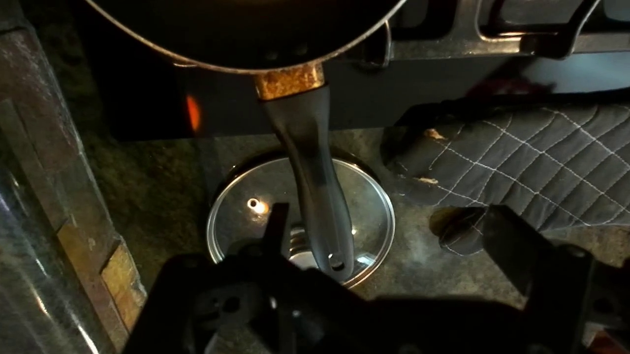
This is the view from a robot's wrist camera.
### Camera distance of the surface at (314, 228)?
~240 mm

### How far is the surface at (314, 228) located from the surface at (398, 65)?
~157 mm

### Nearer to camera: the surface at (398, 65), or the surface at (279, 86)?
the surface at (279, 86)

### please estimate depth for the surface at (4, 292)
~180 mm

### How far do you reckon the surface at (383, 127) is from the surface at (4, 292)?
~281 mm

